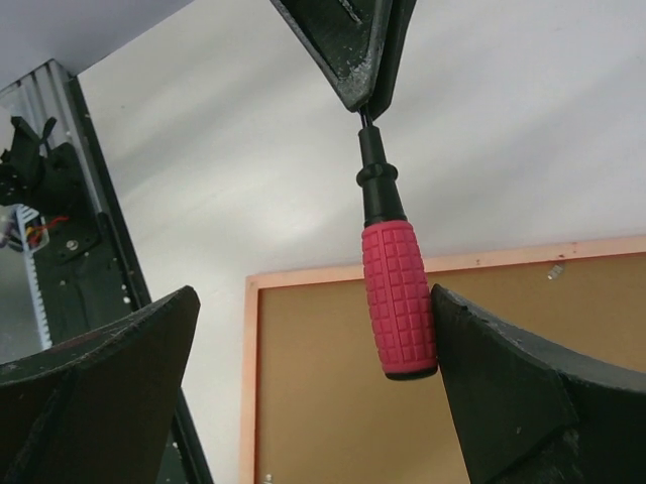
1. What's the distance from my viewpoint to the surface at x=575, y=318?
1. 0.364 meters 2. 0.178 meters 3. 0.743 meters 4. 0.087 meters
1
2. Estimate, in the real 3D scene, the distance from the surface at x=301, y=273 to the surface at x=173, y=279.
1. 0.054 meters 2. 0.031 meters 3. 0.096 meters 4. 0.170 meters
4
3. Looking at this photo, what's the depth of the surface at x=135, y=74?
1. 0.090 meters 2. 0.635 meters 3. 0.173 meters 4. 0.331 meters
2
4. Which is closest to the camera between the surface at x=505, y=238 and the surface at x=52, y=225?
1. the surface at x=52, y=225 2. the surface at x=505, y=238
2
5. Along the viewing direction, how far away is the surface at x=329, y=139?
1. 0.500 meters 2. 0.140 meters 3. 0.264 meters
1
